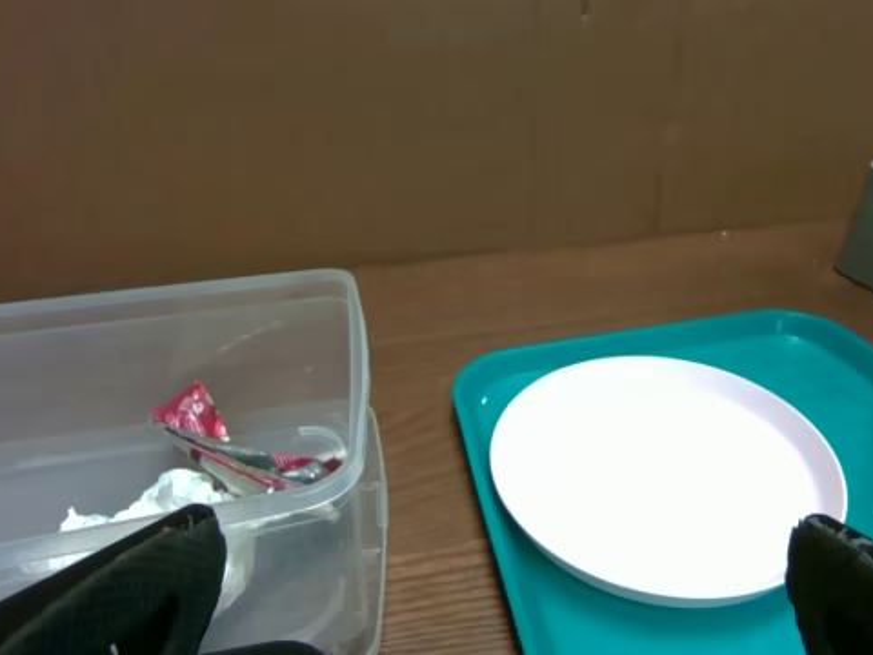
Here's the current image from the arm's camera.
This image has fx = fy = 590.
Give the horizontal offset in the image from the fingertips to the plate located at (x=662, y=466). No need to be exact.
=> right: 89 mm
Along the gripper's forward direction, how far do the fingertips have left to the plate? No need to be exact.
=> about 199 mm
